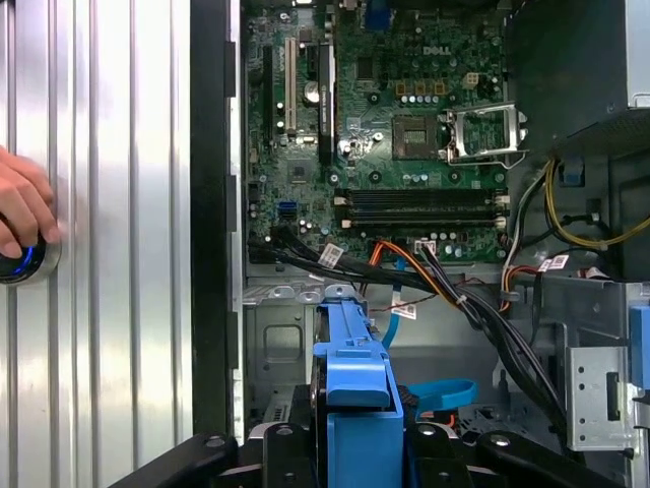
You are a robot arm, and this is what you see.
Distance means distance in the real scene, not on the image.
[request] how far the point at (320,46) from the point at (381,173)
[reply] They're about 0.123 meters apart.
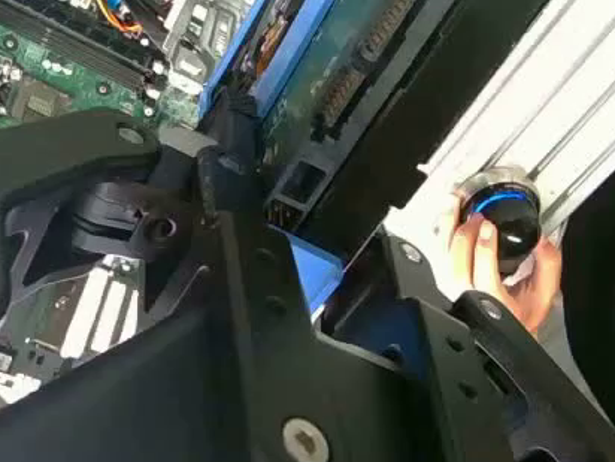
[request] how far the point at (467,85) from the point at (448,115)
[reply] They're about 0.006 meters apart.
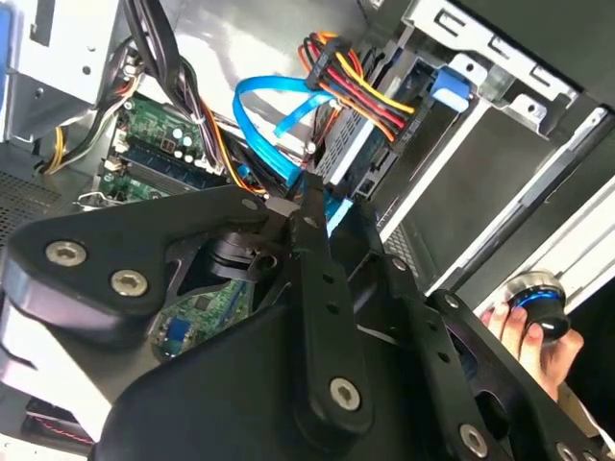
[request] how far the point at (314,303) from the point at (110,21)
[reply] They're about 0.141 meters apart.
